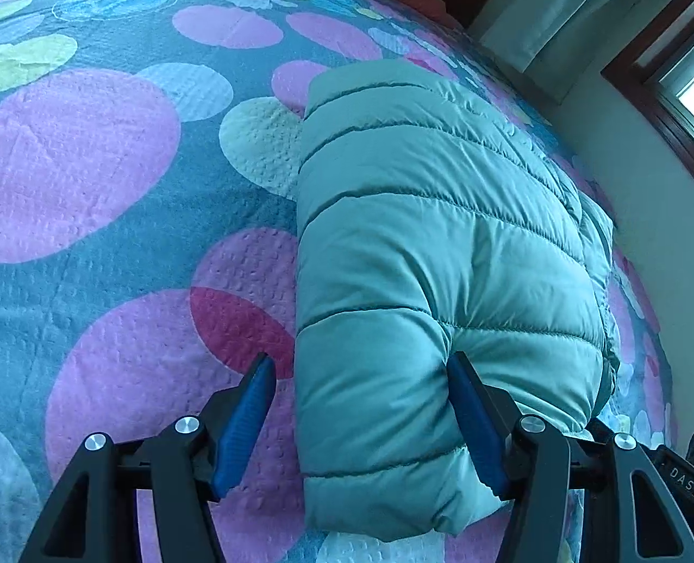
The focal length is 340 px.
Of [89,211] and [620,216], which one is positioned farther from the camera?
[620,216]

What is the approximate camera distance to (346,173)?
150 mm

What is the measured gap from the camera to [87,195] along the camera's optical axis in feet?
0.437

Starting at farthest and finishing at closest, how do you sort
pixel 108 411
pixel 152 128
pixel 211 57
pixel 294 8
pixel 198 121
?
pixel 294 8 > pixel 211 57 > pixel 198 121 > pixel 152 128 > pixel 108 411

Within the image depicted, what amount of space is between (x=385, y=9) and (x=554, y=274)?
34.58 inches

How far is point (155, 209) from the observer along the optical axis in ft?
0.497

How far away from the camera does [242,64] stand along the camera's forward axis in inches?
9.83

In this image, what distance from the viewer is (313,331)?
119 millimetres

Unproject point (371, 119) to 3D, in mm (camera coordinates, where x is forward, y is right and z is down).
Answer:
(166, 13, -87)

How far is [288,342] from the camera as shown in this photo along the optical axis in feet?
0.509

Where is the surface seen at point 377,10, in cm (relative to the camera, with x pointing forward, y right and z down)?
(62.3, 6.7, -66.6)

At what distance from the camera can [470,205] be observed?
0.480 ft

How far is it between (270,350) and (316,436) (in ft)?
0.184

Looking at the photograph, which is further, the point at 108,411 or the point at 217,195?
the point at 217,195

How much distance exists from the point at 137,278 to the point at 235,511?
0.108 m

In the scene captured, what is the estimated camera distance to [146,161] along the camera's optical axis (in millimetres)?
161

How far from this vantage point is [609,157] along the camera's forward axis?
65.0 centimetres

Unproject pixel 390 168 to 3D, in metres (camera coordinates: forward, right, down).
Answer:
(0.145, 0.019, -0.051)

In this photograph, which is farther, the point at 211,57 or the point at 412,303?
the point at 211,57

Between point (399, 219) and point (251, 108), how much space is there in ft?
0.569

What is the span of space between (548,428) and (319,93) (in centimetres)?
22.6

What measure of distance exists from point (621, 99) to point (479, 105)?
0.866 m

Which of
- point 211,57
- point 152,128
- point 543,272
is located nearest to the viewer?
point 543,272
